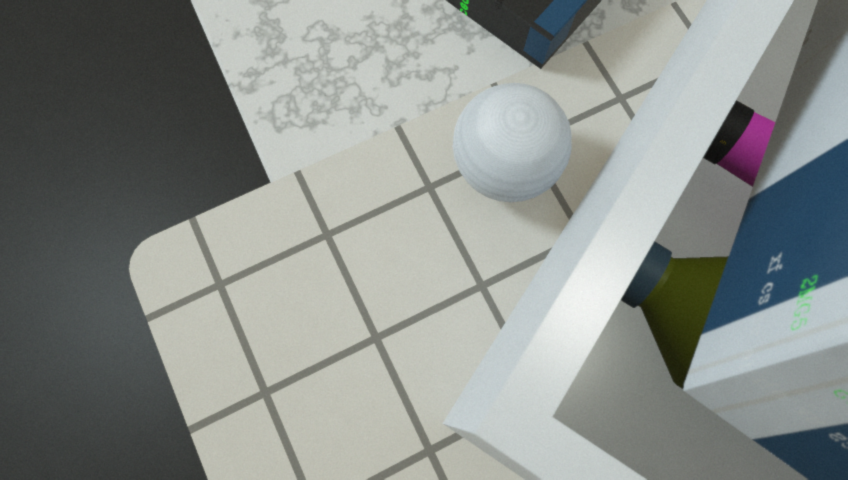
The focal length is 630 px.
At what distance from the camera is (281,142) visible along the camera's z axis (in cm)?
33.6

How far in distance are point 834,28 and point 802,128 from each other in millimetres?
47

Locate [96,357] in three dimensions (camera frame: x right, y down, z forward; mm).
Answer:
(-597, 214, 1151)

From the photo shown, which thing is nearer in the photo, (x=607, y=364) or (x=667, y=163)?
(x=667, y=163)

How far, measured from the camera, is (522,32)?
0.332 m

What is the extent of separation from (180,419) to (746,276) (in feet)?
3.767

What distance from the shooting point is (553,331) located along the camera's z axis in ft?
0.458

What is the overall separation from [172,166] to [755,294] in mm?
1265

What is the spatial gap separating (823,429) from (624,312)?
18.9 centimetres

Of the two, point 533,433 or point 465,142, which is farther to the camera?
point 465,142

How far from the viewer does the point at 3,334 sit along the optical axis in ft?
3.807

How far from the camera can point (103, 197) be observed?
1233 mm

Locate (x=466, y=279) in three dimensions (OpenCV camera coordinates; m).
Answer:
(0.021, 0.020, 0.316)

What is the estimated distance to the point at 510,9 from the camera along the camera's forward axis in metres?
0.325

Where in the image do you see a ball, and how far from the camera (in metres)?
(512, 142), 0.277 metres

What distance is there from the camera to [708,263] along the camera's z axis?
266 millimetres

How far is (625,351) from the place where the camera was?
11.99 inches

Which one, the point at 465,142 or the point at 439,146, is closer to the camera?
the point at 465,142
